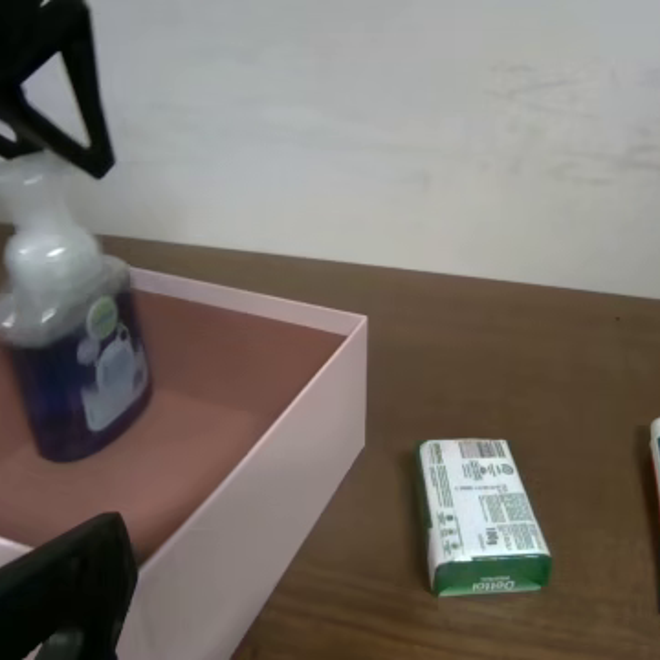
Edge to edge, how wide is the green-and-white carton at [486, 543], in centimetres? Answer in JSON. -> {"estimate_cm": 5.4}
